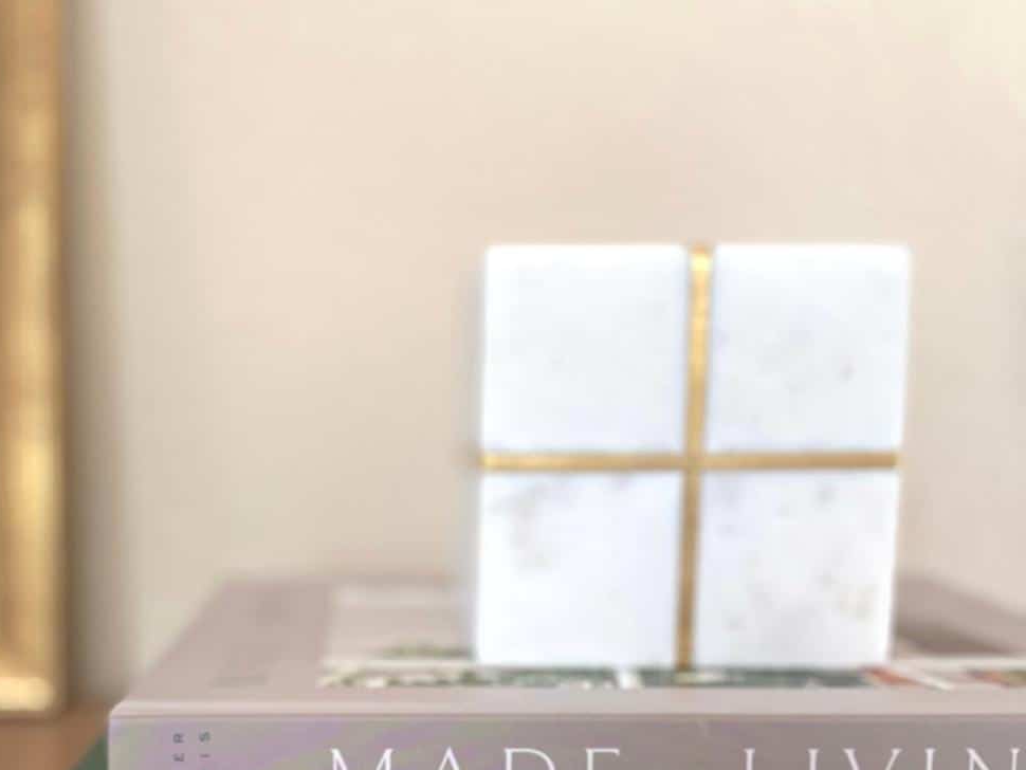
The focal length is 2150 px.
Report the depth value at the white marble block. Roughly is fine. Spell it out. Fifty centimetres
